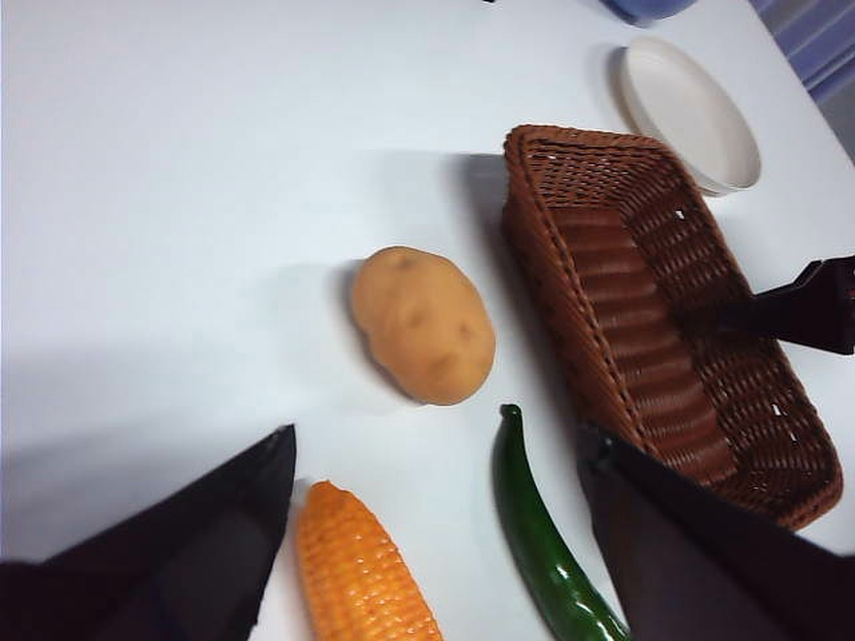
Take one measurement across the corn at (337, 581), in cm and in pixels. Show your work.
Actual size ≈ 4.3 cm
Opposite edges: (303, 598), (399, 552)
Size in the image = √((399 - 303)² + (598 - 552)²) = 106 px
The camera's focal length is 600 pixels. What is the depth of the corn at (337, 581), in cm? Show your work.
Depth = focal length · actual size / size in the image = 600 · 4.3 / 106 = 24.3 cm
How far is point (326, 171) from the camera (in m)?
0.39
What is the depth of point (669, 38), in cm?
77.5
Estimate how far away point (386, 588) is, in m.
0.25
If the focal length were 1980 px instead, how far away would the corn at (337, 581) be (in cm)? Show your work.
Depth = focal length · actual size / size in the image = 1980 · 4.3 / 106 = 80.3 cm
